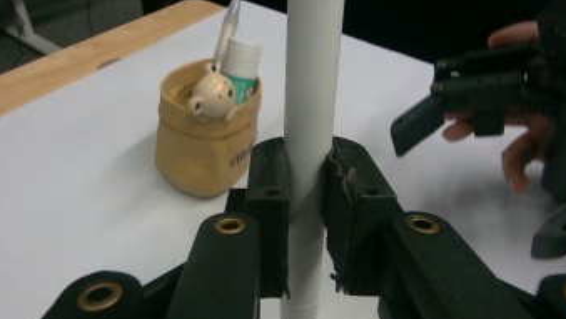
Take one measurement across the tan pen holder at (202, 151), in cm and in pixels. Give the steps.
Real size ~ 7.1 cm
Opposite edges: (159, 125), (255, 133)
Size in pixels = sqrt((255 - 159)**2 + (133 - 125)**2) = 96 px
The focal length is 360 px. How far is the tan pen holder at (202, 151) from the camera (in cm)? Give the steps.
Distance from the camera = focal length * real size / size in pixels = 360 * 7.1 / 96 = 26.6 cm
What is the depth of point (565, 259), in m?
0.282
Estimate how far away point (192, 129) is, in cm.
24.2
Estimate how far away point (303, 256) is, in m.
0.113
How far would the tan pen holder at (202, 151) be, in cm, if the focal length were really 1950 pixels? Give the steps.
Distance from the camera = focal length * real size / size in pixels = 1950 * 7.1 / 96 = 144.2 cm
